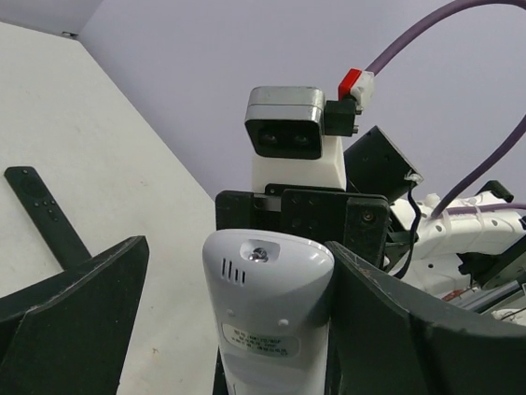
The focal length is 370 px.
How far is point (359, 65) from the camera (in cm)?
71.6
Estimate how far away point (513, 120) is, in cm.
66.7
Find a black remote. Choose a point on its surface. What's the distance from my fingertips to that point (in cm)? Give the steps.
Where the fingertips would meet: at (232, 247), depth ≈ 14.9 cm
Black remote: at (70, 251), depth ≈ 43.3 cm
Forward = object depth - fingertip depth = 43.3 - 14.9 = 28.4 cm
Right of the fingertips ≈ -20.2 cm
Down from the fingertips ≈ 3.8 cm
Distance = √(forward² + right² + down²) = √(28.4² + (-20.2)² + 3.8²) = 35.1 cm
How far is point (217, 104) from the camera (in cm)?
81.6
